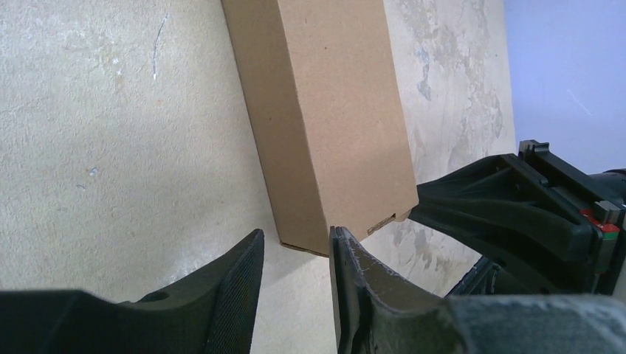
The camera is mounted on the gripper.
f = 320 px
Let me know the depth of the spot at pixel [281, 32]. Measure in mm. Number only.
153

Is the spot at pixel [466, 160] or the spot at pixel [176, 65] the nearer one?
spot at pixel [176, 65]

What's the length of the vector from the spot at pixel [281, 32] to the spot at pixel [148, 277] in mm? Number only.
135

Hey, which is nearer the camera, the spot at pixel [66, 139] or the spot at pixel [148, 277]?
spot at pixel [66, 139]

